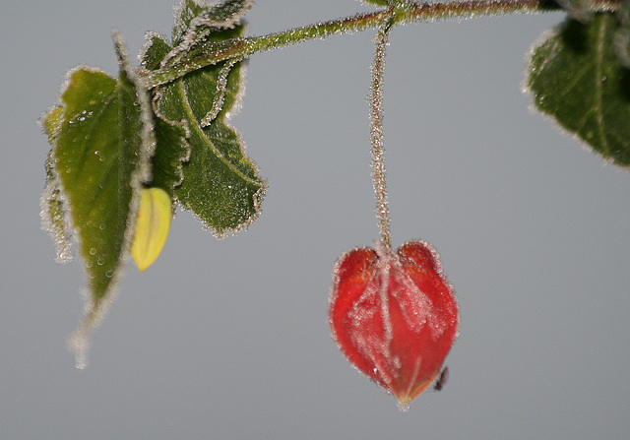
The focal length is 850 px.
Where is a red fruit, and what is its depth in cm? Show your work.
Pixel: (394, 316)
Endpoints: (376, 243), (413, 399)
Size in pixels = sqrt((413 - 376)**2 + (399 - 243)**2) = 160 px
Physical size ~ 2.7 cm
Distance = focal length * physical size / size in pixels = 850 * 2.7 / 160 = 14.3 cm
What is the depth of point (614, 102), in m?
0.152
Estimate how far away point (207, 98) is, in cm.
16.5
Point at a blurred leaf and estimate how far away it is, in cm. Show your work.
Pixel: (99, 170)
Endpoints: (79, 347), (114, 34)
Size in pixels = sqrt((114 - 79)**2 + (347 - 34)**2) = 315 px
Physical size ~ 4.7 cm
Distance = focal length * physical size / size in pixels = 850 * 4.7 / 315 = 12.7 cm
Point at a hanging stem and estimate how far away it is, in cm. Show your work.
Pixel: (379, 139)
Endpoints: (379, 31), (387, 249)
Size in pixels = sqrt((387 - 379)**2 + (249 - 31)**2) = 218 px
Physical size ~ 3.8 cm
Distance = focal length * physical size / size in pixels = 850 * 3.8 / 218 = 14.8 cm
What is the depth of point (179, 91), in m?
0.162
